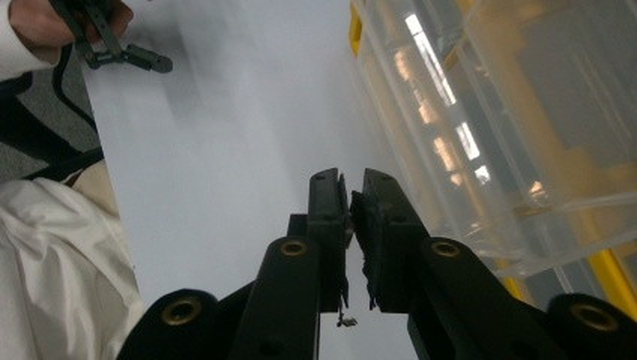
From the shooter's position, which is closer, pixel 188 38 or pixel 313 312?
pixel 313 312

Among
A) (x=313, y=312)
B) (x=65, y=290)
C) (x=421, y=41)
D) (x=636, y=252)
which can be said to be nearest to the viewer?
(x=313, y=312)

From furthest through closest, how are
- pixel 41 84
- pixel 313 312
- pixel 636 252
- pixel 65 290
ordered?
1. pixel 41 84
2. pixel 65 290
3. pixel 636 252
4. pixel 313 312

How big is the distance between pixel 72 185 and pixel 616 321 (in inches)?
23.01

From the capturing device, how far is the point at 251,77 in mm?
415

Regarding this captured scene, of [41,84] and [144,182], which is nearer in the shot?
[144,182]

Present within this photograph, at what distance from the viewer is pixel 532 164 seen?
17.9 cm

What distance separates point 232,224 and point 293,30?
0.262m

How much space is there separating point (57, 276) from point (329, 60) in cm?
43.4

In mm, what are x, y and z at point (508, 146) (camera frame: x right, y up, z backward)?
(114, 20, -194)

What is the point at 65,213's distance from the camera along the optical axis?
432 mm

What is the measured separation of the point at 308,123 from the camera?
1.325 ft

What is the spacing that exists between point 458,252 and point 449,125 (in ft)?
0.732

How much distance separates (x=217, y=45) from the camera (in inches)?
16.67

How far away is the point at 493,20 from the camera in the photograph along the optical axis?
0.186 meters

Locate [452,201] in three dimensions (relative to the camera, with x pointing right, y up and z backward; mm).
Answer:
(121, -20, -292)

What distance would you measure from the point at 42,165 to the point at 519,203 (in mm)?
1250

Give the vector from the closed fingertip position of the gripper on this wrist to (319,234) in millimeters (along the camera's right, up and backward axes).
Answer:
(-9, -6, 36)

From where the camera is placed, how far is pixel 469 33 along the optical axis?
185 millimetres

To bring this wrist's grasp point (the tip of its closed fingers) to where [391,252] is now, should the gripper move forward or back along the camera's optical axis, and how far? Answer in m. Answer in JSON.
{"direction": "back", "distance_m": 0.037}

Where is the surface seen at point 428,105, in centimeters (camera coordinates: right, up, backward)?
(9.7, 6.4, -28.5)

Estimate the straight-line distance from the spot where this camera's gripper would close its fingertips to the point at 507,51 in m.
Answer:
0.145

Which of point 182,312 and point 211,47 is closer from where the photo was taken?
point 182,312

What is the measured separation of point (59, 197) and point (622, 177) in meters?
0.591

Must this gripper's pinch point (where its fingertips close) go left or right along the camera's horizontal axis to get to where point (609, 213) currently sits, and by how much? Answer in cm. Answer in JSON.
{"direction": "right", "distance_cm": 13.5}

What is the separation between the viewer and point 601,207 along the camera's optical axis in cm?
16.1

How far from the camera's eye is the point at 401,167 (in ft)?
1.290
